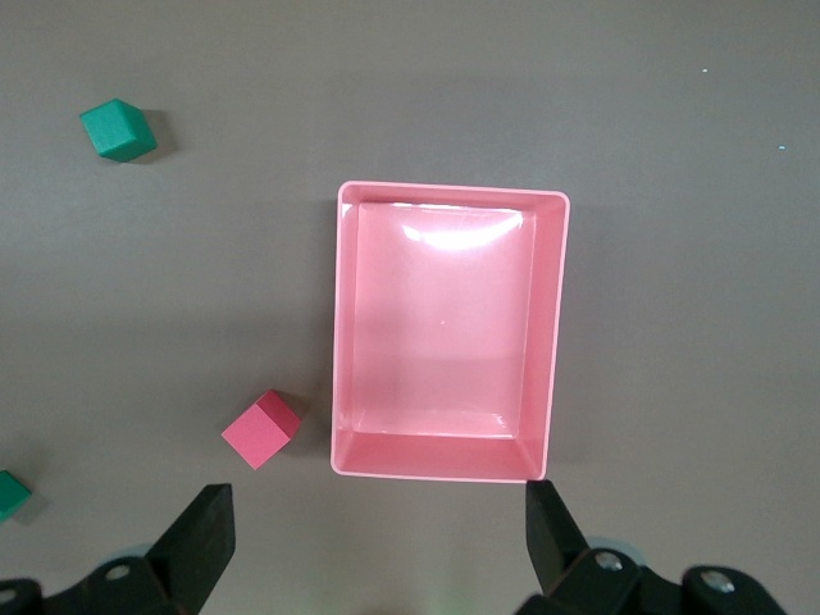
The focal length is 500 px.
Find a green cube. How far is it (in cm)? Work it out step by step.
Position in the image: (118, 128)
Edge pixels: (93, 143), (145, 118)
Size in pixels = sqrt((145 - 93)^2 + (143 - 118)^2) = 58 px
Real size: about 6.5 cm
Distance from the camera = focal length * real size / size in pixels = 500 * 6.5 / 58 = 56.0 cm
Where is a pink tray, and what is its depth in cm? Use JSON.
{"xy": [451, 269], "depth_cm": 61.6}
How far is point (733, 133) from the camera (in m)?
0.59
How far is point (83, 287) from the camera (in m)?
0.62
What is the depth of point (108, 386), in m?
0.64
